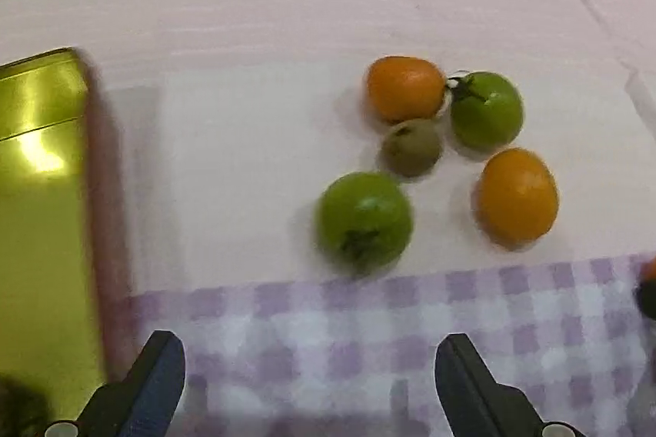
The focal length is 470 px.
Q: Putting the orange fruit seen at (517, 196) and the larger green tomato seen at (365, 221) in a lunchbox without changing their sideways order in the image, on which side does the larger green tomato seen at (365, 221) end up: left or right?
a) right
b) left
A: b) left
Q: If you stood behind the camera looking the way it points, which hand would be on the side of the orange fruit seen at (517, 196): right or left?
a) left
b) right
A: b) right
